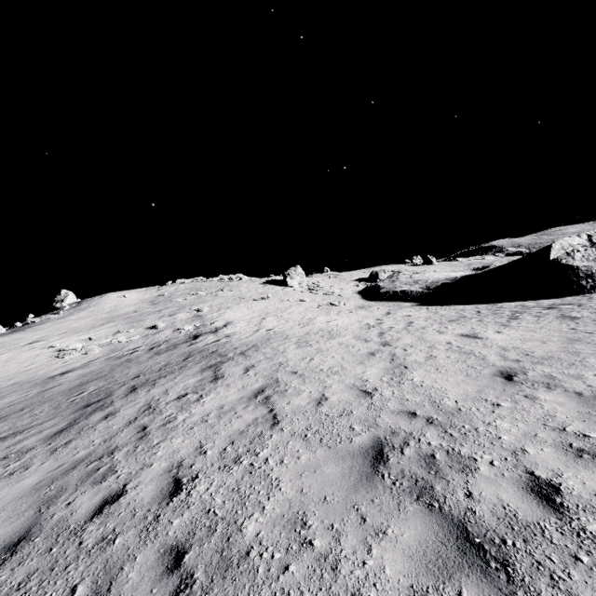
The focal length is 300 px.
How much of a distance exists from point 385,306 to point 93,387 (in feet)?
77.6

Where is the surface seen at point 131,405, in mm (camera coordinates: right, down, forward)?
(-4741, 3068, 8500)

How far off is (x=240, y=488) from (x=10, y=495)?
4.49m

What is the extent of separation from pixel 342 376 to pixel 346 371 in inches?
19.9

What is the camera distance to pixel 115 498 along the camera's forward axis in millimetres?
4609

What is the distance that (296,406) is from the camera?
6.66 metres

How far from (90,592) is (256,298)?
31.5 m

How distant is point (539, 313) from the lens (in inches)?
637

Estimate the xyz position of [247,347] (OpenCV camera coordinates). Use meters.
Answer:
(-2.33, 2.28, 13.66)

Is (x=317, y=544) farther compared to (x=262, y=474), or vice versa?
(x=262, y=474)

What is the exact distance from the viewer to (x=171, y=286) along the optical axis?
49406 mm

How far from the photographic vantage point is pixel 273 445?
5.26 metres

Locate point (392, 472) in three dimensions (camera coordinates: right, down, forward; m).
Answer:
(1.27, 2.35, 4.01)

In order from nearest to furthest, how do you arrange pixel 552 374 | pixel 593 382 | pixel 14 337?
pixel 593 382 → pixel 552 374 → pixel 14 337

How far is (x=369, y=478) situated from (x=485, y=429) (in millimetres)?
2038

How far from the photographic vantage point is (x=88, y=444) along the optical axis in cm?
666

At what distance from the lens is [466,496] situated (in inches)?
133

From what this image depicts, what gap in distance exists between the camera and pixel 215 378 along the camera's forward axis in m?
9.71

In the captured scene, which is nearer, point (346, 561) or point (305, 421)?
point (346, 561)

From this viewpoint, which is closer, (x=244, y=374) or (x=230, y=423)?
(x=230, y=423)

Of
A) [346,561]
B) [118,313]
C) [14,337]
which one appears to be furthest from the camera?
[118,313]

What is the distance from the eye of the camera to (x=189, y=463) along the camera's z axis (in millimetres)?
5156

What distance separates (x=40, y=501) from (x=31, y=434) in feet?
13.7
